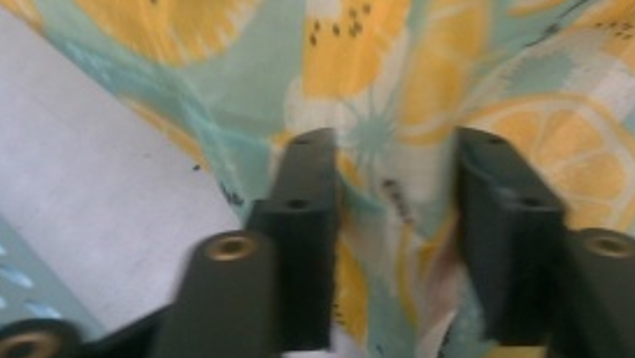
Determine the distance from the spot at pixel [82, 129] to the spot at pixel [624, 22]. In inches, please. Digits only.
6.3
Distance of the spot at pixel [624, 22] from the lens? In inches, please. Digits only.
4.3
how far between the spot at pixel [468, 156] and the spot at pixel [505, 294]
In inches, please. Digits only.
1.1
